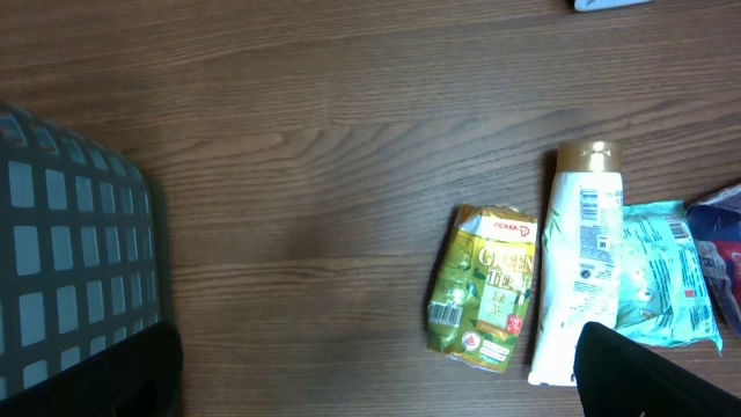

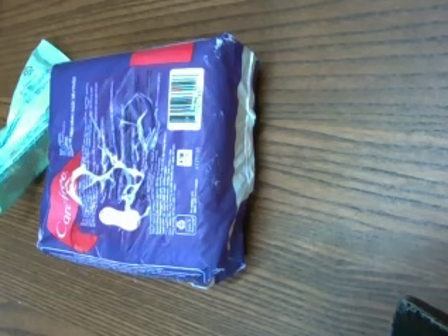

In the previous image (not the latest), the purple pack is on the right.
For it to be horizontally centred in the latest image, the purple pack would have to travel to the right.
